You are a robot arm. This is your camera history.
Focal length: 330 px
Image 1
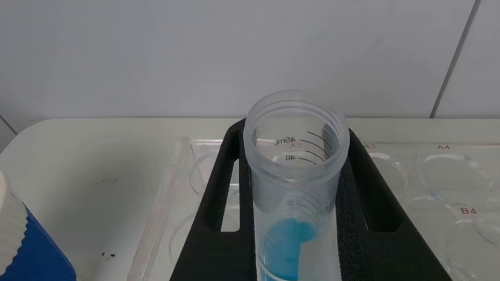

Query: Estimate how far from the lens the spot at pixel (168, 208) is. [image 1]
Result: Approx. 15.5 cm
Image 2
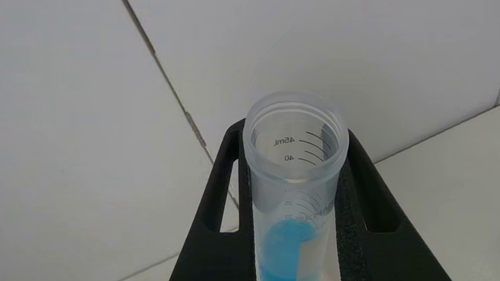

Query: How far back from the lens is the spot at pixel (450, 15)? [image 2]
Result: Approx. 33.3 cm
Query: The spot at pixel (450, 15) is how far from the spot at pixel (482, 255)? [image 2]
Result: Approx. 25.7 cm
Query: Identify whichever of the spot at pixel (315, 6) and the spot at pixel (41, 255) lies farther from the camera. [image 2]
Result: The spot at pixel (41, 255)
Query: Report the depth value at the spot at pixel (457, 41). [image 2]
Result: Approx. 35.9 cm
